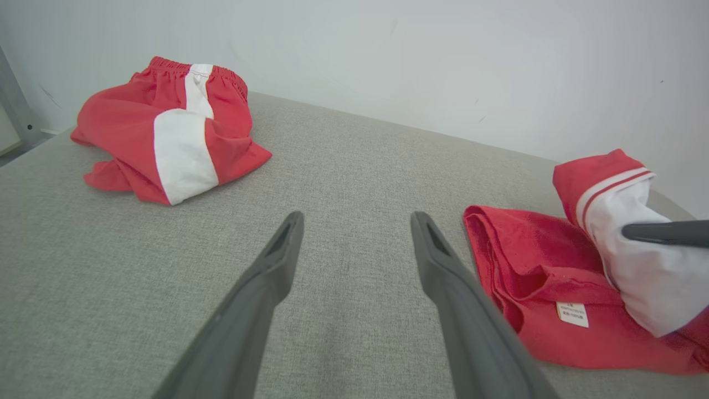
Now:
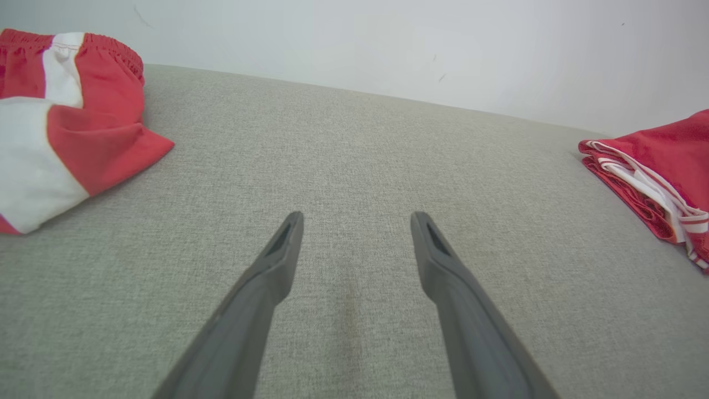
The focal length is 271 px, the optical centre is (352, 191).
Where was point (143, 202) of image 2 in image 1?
[252, 194]
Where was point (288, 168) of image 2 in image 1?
[354, 182]
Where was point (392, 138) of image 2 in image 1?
[438, 168]
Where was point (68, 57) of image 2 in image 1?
[200, 82]
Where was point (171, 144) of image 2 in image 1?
[270, 154]
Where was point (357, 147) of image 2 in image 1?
[408, 172]
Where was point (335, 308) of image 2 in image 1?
[391, 289]
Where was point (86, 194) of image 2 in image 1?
[217, 182]
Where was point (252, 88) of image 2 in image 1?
[323, 117]
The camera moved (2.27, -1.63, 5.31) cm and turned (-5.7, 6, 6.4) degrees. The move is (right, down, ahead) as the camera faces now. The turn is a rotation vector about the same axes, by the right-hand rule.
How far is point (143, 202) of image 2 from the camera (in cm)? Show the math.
In image 1: (252, 194)
Lens distortion: small
Without the rotation = (252, 194) rotated by (5.7, -6, -6.4) degrees = (218, 180)
Disparity in x = 218 - 143 = 75 px
Pixels from centre = 218 - 352 = -134 px
Depth = (focal length * move right - pixels from centre * move ahead) / disparity = (271 * 2.27 - (-134) * 5.31) / 75 = (615.17 - (-711.54)) / 75 = 1326.71 / 75 = 17.7 cm
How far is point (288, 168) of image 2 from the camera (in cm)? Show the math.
In image 1: (354, 182)
Lens distortion: small
Without the rotation = (354, 182) rotated by (5.7, -6, -6.4) degrees = (323, 156)
Disparity in x = 323 - 288 = 35 px
Pixels from centre = 323 - 352 = -29 px
Depth = (focal length * move right - pixels from centre * move ahead) / disparity = (271 * 2.27 - (-29) * 5.31) / 35 = (615.17 - (-153.99)) / 35 = 769.16 / 35 = 22.0 cm
